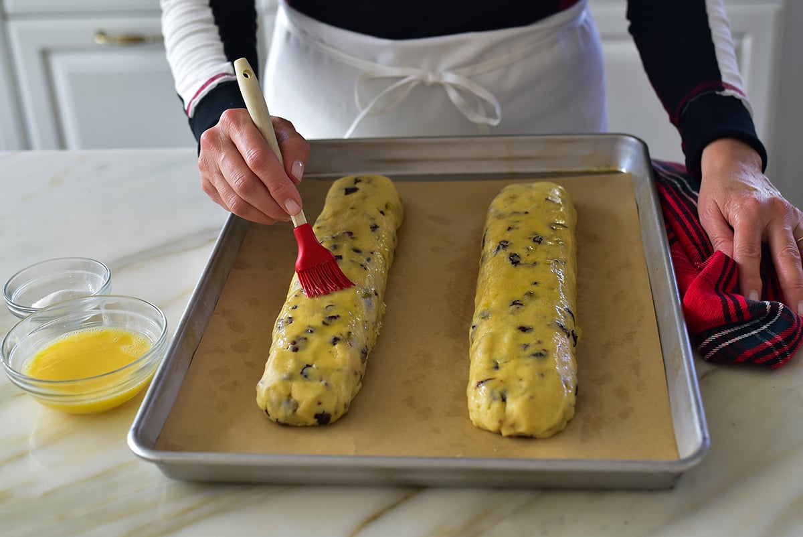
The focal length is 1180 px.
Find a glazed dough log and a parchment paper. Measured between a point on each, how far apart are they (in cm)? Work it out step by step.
Glazed dough log: at (524, 315), depth ≈ 76.1 cm
Parchment paper: at (440, 339), depth ≈ 78.8 cm
Difference in the image plane ≈ 5.6 cm
Depth difference = 78.8 - 76.1 = 2.7 cm
Straight-line distance = √(difference in the image plane² + depth difference²) = √(5.6² + 2.7²) = 6.2 cm
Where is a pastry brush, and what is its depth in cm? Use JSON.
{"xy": [308, 244], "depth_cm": 79.3}
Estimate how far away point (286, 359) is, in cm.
73.5
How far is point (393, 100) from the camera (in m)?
1.036
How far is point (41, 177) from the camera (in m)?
1.024
